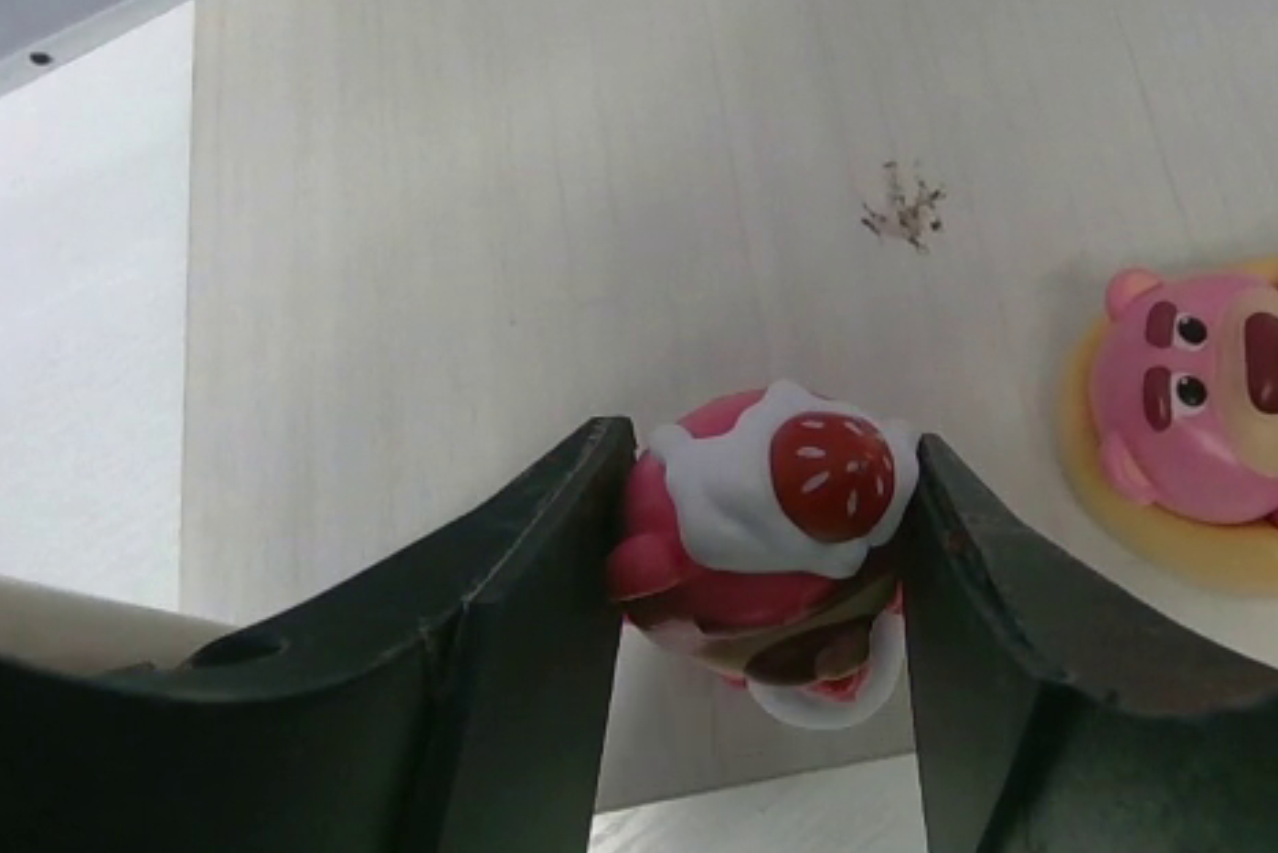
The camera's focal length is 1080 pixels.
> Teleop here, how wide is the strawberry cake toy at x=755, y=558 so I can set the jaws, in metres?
0.033 m.
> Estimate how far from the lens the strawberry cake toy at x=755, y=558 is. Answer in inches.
4.6 in.
